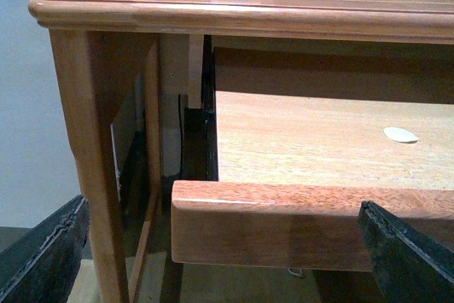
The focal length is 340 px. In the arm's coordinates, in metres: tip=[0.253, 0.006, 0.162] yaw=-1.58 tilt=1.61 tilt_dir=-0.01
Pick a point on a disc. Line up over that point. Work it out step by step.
Disc: pixel (400, 133)
Where the gripper would land: below the image
Offset right in the image ~ 0.162 m
Offset up in the image ~ 0.167 m
Image right, in the arm's axes = (cos(yaw), sin(yaw)) = (cos(-1.58), sin(-1.58)) = (-0.009, -1.000)
Image up, in the arm's axes = (-sin(yaw), cos(yaw)) = (1.000, -0.009)
Move = offset right * image right + offset up * image up = 0.162 * (-0.009, -1.000) + 0.167 * (1.000, -0.009) = (0.166, -0.164) m
Target = tip + move = (0.253, 0.006) + (0.166, -0.164) = (0.419, -0.158) m
Length of the move = sqrt(0.166**2 + (-0.164)**2) = 0.233 m
Already lined up (within 0.02 m)? 0.233 >= 0.02, so no
